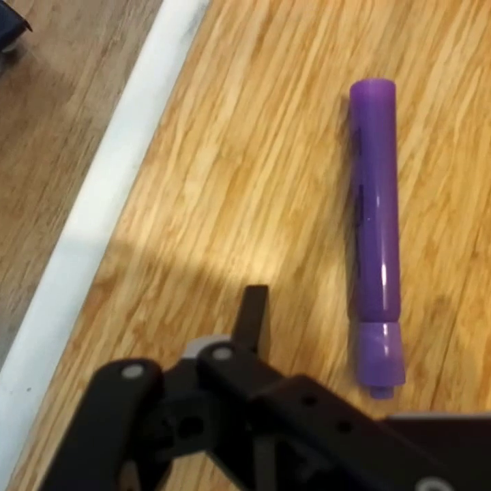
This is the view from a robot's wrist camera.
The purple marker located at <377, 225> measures 1.6 cm across.
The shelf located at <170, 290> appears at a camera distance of 18.3 cm.
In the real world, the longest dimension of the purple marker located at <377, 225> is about 12.1 cm.
